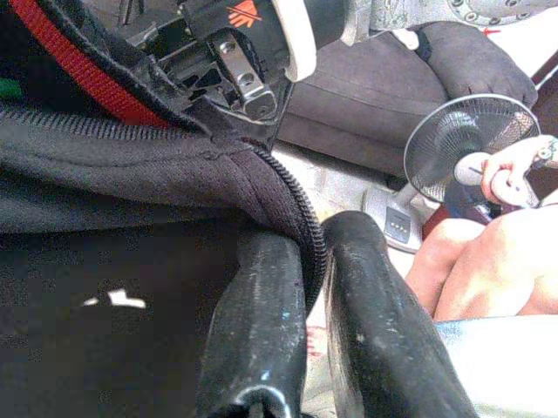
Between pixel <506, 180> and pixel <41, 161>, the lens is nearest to pixel <41, 161>.
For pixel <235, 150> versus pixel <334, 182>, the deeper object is pixel <334, 182>.
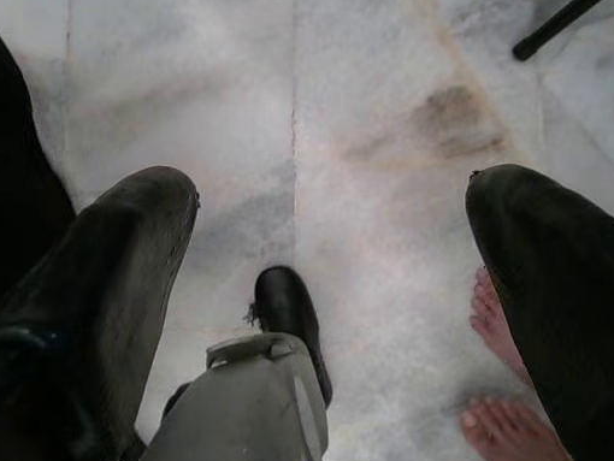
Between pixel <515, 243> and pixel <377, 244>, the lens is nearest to pixel <515, 243>.
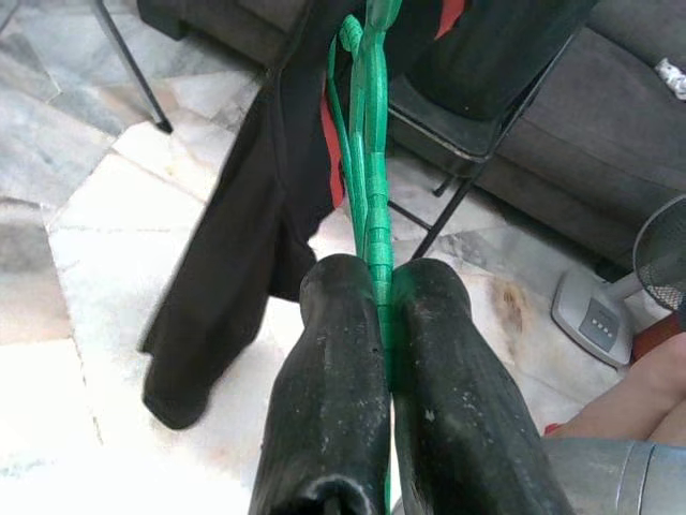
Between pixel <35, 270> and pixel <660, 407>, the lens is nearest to pixel <660, 407>.
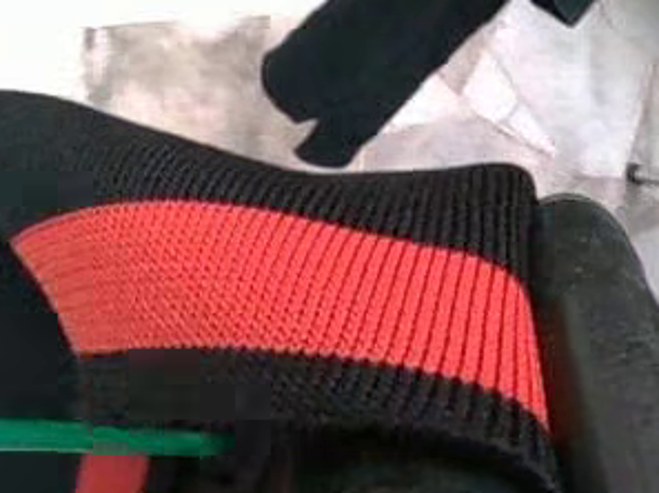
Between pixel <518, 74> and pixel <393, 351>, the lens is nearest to pixel <393, 351>.
